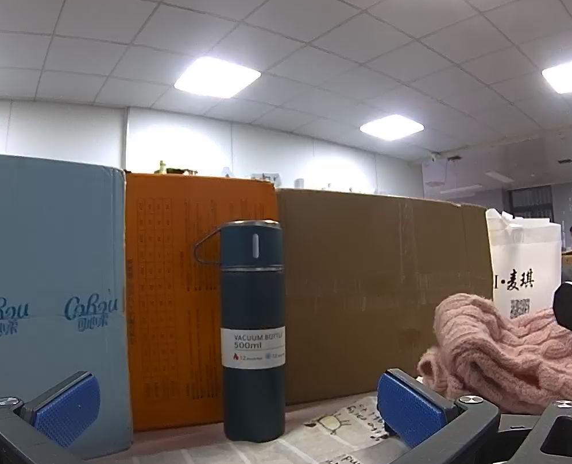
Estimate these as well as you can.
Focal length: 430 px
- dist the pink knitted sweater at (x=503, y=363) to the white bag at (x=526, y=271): 0.555 m
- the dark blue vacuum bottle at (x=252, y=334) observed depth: 0.404 m
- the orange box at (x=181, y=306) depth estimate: 0.449 m
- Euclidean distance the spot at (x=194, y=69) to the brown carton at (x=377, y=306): 3.265 m
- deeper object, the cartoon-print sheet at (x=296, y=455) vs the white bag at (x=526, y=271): The white bag
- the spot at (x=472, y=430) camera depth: 0.080 m
